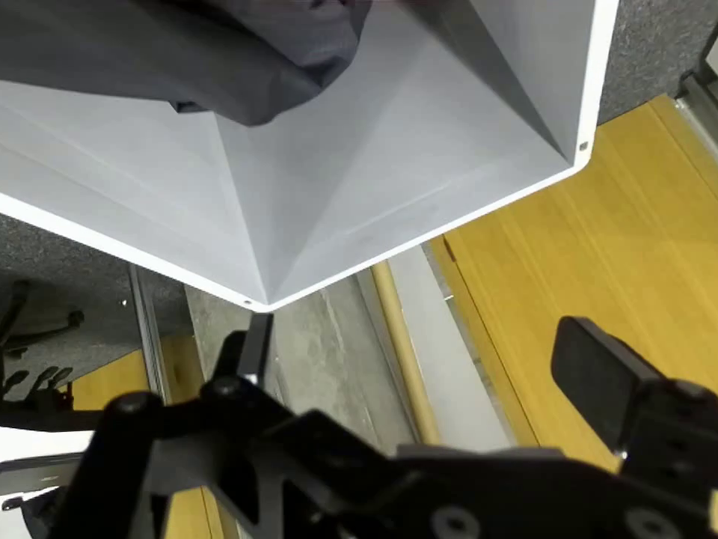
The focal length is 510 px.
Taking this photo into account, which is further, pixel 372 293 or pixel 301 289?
pixel 372 293

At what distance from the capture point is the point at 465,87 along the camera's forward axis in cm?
60.8

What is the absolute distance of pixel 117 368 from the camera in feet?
8.734

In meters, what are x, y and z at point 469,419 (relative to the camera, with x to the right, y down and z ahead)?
(0.428, 0.589, 2.061)

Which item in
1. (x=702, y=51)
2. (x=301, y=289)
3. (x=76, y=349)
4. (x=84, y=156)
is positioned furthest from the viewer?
(x=76, y=349)

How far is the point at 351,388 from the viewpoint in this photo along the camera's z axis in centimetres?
179.0

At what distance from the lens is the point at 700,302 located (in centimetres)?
190.5

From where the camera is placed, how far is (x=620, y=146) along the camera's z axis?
6.965 ft

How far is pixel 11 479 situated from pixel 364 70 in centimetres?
103.6

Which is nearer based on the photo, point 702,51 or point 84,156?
point 84,156

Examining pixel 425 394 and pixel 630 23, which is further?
pixel 425 394

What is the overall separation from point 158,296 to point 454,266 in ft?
4.173

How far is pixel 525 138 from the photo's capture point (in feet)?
1.875

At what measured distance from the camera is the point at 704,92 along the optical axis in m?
1.993

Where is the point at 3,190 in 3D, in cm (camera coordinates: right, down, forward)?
(-21.7, -4.8, 29.4)

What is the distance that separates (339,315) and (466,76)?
1415 millimetres

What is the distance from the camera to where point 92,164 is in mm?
390

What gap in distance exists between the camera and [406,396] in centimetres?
213.5

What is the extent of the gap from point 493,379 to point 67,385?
1636 mm

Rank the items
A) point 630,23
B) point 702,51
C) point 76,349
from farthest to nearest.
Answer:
point 76,349 > point 702,51 > point 630,23

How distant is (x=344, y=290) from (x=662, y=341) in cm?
115.2

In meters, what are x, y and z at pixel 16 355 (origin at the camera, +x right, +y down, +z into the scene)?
(-1.479, 0.374, 2.085)

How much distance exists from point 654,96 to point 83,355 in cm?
275.6
